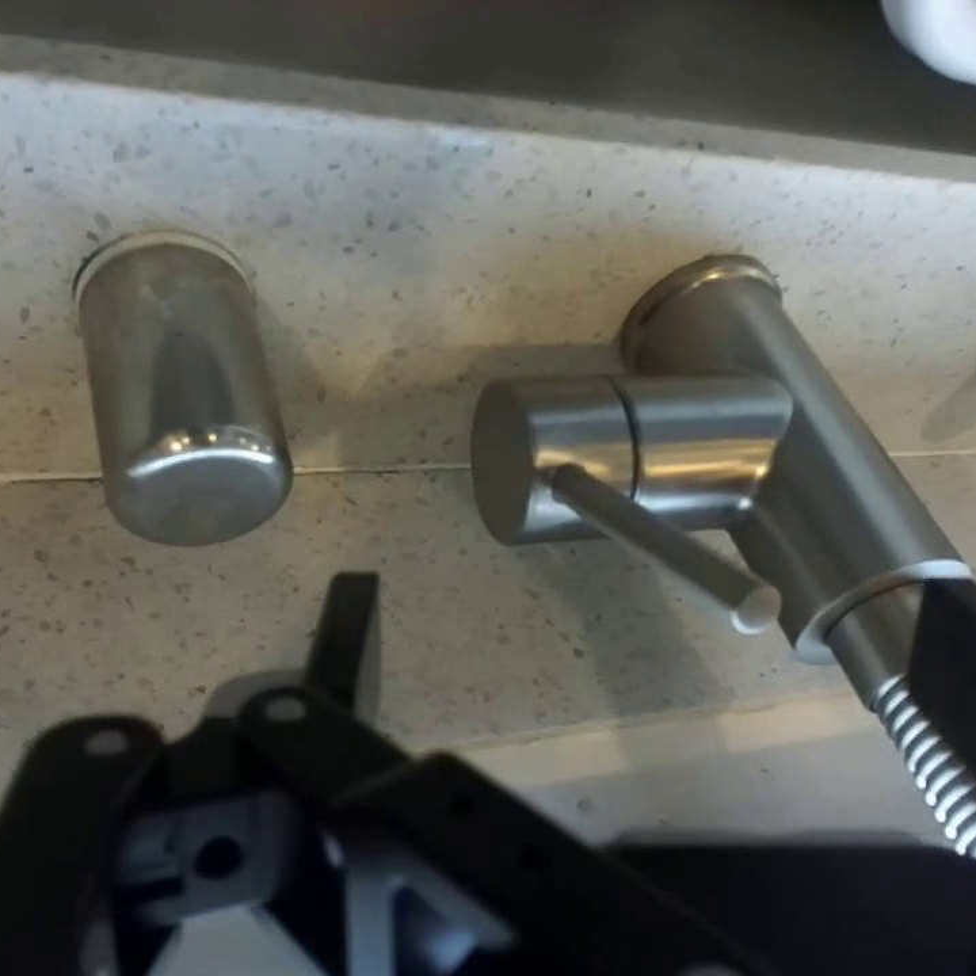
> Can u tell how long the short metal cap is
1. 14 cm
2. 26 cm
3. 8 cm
3. 8 cm
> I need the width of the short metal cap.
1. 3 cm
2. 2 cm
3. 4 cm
3. 4 cm
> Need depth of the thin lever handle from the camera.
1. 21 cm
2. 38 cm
1. 21 cm
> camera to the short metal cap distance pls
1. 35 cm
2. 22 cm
2. 22 cm
